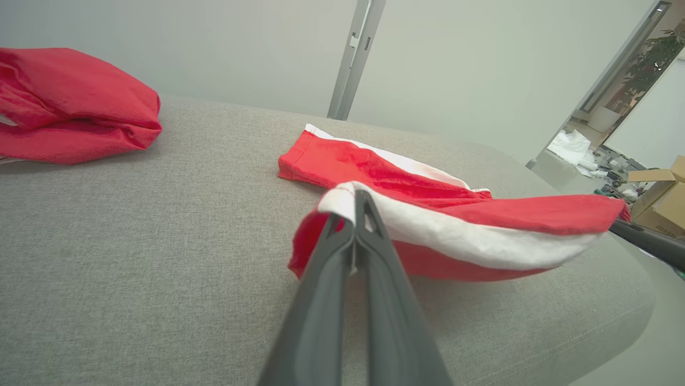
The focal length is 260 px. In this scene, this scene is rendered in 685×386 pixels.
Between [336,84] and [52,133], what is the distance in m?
0.668

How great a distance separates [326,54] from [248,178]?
0.558 m

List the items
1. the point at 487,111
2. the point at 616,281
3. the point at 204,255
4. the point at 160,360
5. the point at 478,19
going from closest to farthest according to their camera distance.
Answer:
the point at 160,360 < the point at 204,255 < the point at 616,281 < the point at 478,19 < the point at 487,111

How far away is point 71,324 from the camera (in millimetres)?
166

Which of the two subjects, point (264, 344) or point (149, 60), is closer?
point (264, 344)

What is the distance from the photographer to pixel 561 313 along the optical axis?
0.320 meters

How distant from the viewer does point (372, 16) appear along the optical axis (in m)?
0.711

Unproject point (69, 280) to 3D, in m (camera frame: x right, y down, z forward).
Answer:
(-0.202, 0.071, 0.183)

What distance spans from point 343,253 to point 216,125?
0.379 meters

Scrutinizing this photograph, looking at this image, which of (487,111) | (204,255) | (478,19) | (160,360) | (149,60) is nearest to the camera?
(160,360)

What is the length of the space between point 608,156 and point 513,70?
286.0cm

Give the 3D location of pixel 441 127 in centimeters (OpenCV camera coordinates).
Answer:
(38.2, -21.5, 99.5)

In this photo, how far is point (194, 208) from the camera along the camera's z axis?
0.258 meters

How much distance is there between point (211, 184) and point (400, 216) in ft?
0.798

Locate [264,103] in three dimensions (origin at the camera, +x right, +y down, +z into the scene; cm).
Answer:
(-22.9, -23.8, 77.1)

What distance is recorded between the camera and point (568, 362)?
0.288 meters

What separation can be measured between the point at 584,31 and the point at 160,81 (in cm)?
135.1

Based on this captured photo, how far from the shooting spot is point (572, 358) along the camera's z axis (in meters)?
0.293

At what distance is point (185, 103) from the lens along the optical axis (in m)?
0.426

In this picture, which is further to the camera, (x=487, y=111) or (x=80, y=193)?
(x=487, y=111)

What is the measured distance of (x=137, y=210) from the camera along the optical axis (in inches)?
9.41

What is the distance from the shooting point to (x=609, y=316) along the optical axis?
13.73 inches

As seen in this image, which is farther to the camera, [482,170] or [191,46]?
[191,46]
